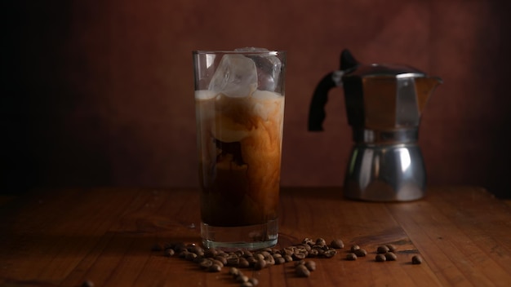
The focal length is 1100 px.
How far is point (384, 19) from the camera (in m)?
1.29
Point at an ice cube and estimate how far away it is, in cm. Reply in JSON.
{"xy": [234, 77], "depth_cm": 81.4}
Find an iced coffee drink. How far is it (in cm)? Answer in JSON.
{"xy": [240, 145], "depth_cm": 82.1}
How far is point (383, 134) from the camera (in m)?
1.04
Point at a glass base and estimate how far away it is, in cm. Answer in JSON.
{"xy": [240, 236], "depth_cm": 82.6}
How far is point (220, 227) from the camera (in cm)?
82.8
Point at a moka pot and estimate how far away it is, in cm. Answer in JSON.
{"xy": [380, 126], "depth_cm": 103.7}
